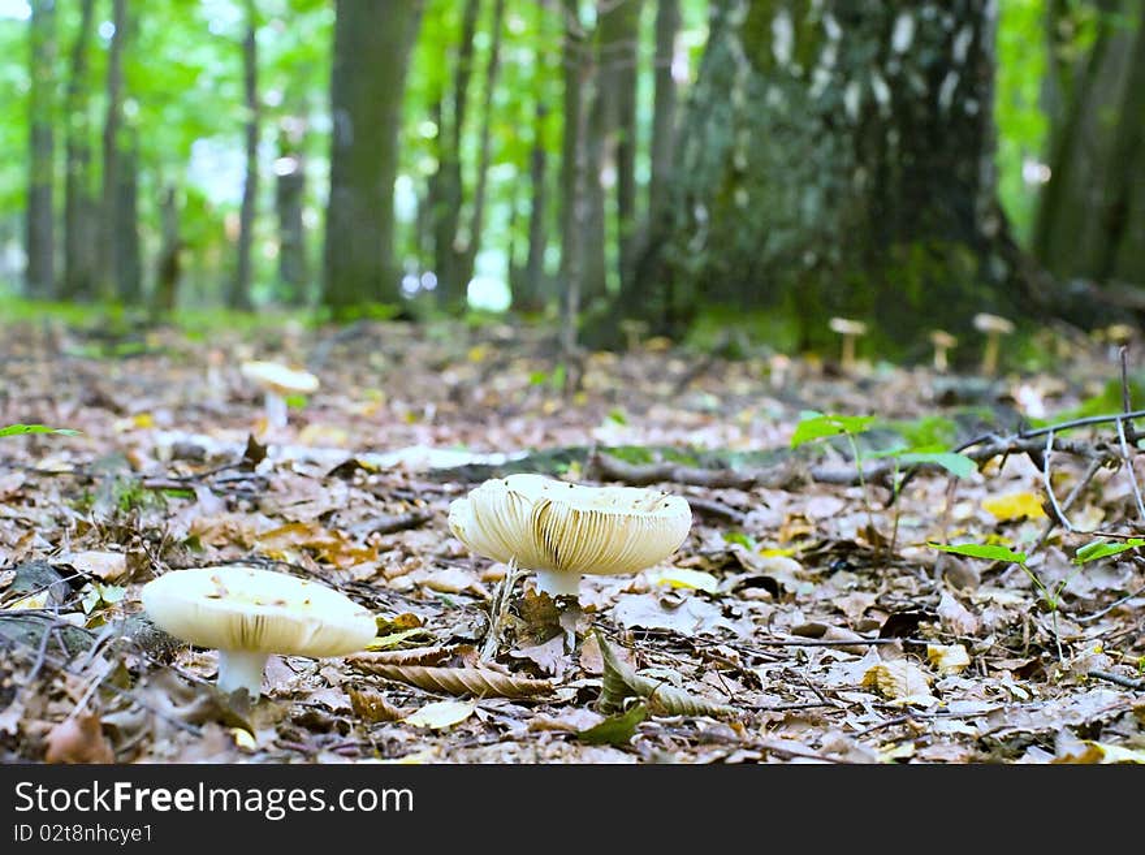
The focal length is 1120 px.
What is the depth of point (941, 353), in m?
8.50
